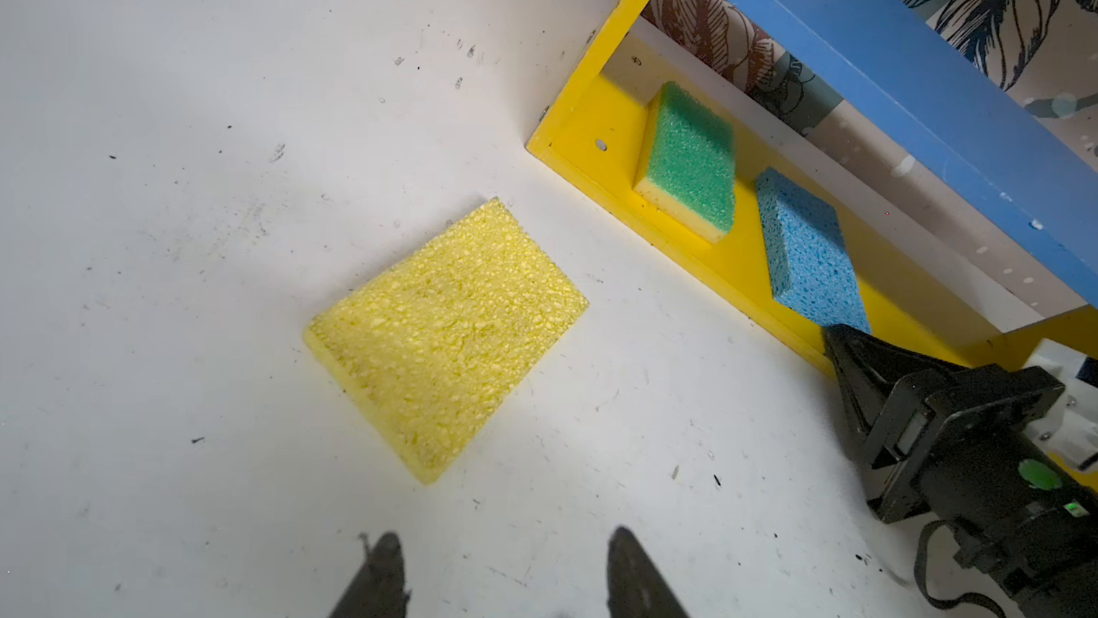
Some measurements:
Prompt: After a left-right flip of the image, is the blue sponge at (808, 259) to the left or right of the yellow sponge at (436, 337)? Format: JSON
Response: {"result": "left"}

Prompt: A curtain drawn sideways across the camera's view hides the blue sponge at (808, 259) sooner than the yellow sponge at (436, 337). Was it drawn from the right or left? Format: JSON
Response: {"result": "right"}

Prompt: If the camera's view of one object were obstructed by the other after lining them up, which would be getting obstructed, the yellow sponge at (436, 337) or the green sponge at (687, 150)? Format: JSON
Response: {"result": "the green sponge"}

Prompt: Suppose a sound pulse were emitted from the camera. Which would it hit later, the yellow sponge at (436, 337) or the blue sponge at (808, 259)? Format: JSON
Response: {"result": "the blue sponge"}

